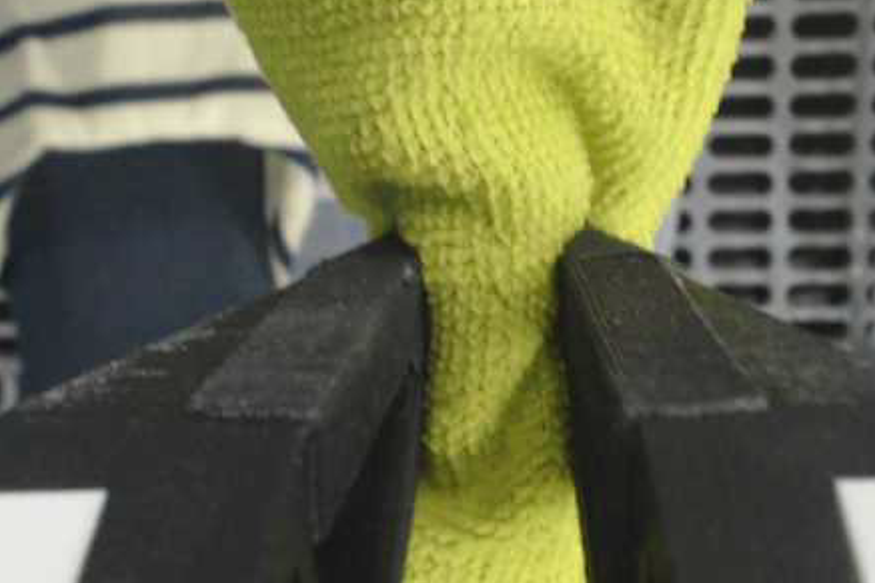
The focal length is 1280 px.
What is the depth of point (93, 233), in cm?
36.6
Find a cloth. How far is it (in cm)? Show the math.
Pixel: (139, 239)
Opposite edges: (4, 276), (267, 254)
Span in pixels = √((267 − 4)² + (276 − 254)²) = 264 px
Physical span ≈ 7.8 cm
Depth = focal length × physical span / span in pixels = 1280 × 7.8 / 264 = 37.8 cm
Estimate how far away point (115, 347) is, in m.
0.37
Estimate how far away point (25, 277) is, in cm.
37.2
